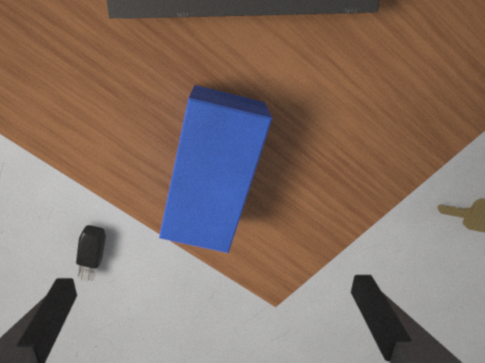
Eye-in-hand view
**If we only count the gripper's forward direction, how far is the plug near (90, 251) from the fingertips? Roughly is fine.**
The plug near (90, 251): 4 inches.

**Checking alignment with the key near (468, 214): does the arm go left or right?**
From what I can see, right.

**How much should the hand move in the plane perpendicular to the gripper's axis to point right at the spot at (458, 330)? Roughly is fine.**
8 inches right and 6 inches down, then it's aligned.

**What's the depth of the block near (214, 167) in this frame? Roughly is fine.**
Roughly 7 inches from the viewpoint.

